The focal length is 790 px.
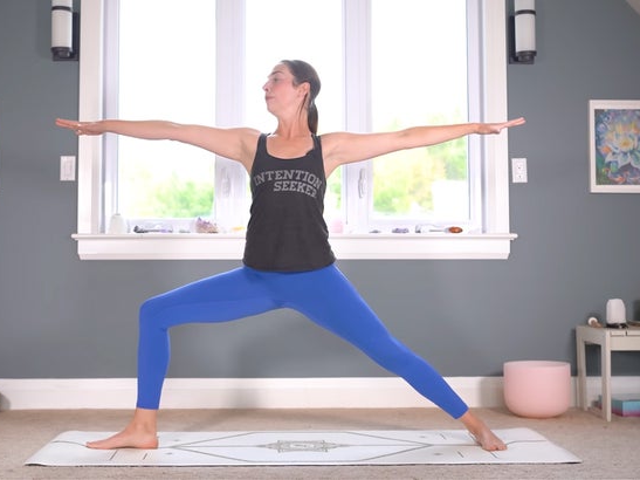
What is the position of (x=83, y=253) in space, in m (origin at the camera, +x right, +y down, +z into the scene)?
(-1.17, 0.07, 3.87)

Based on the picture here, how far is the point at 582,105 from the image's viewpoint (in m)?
4.10

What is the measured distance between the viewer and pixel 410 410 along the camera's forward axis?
3.81 metres

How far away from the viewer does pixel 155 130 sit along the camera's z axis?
2.93 meters

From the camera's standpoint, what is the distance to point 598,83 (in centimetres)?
411

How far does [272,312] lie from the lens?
12.9 feet

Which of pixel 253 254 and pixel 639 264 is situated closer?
pixel 253 254

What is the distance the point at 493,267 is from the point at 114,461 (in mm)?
2184

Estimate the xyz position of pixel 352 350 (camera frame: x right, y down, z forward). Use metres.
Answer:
(0.16, 0.55, 3.94)

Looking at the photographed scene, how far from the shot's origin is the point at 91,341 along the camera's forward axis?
389 cm

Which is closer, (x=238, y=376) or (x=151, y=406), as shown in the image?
(x=151, y=406)

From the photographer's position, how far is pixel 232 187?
13.3ft

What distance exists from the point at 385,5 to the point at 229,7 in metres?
0.82

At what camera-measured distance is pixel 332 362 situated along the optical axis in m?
3.93

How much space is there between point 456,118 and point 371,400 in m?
1.55

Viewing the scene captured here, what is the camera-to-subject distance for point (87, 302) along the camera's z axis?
3.89 m

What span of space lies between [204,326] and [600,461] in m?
1.97

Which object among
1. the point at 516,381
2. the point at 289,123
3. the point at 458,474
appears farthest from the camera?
the point at 516,381

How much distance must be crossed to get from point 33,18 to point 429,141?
7.42ft

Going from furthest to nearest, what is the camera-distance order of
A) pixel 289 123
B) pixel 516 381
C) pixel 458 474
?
1. pixel 516 381
2. pixel 289 123
3. pixel 458 474

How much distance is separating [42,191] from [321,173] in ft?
5.72

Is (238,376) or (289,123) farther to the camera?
(238,376)

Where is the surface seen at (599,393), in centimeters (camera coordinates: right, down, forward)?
(139, 77, 396)
